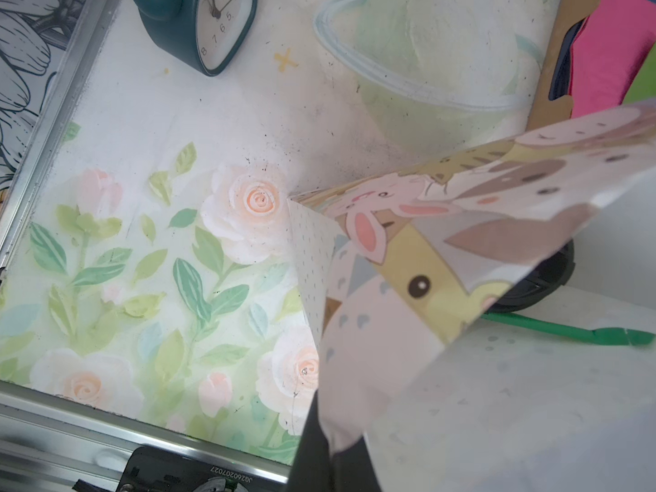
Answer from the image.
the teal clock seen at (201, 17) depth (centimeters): 22
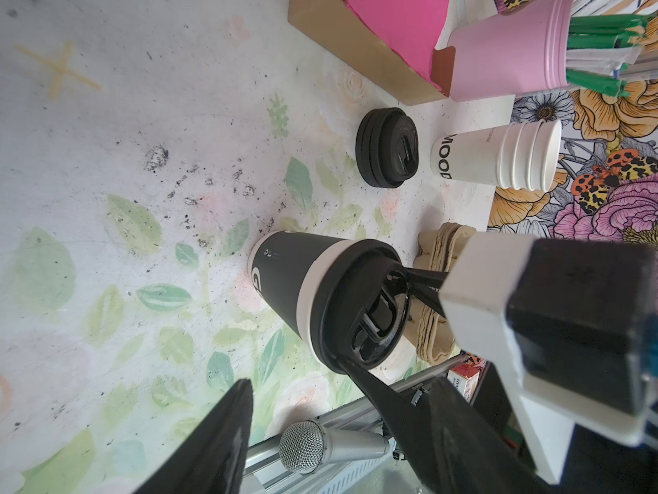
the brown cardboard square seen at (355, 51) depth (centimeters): 27
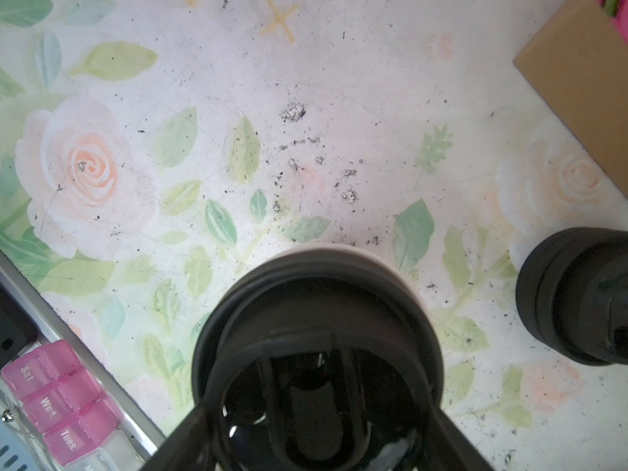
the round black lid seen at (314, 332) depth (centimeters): 7
